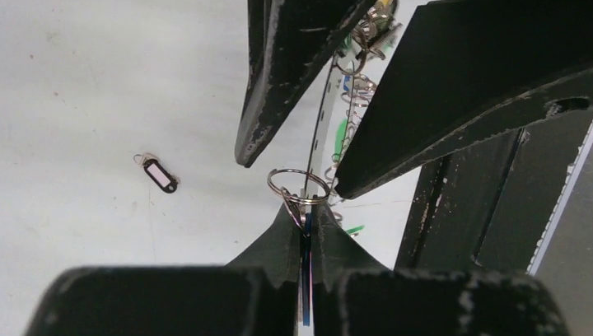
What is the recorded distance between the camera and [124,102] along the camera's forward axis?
409 millimetres

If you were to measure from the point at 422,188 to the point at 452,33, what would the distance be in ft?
1.000

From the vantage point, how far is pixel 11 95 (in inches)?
16.98

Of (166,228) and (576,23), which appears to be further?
(166,228)

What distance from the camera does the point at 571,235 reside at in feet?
1.211

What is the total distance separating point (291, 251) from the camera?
0.286 ft

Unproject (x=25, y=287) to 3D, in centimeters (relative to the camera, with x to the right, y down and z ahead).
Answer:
(-39.6, 17.4, 53.7)

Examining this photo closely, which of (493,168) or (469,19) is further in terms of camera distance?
(493,168)

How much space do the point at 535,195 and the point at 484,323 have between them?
15.93 inches

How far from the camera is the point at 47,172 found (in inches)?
18.14

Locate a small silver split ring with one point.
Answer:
(297, 184)

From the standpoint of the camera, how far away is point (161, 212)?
0.451 metres

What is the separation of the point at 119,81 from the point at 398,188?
1.094 feet

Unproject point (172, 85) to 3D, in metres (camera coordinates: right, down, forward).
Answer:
(-0.136, -0.091, 0.393)

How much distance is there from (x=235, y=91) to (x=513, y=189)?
1.028 ft

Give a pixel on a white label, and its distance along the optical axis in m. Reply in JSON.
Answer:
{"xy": [161, 176], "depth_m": 0.429}

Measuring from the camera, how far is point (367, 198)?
400 mm

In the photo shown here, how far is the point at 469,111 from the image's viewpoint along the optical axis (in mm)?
85

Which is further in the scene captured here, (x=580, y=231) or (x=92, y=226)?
(x=92, y=226)

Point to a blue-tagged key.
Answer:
(305, 289)
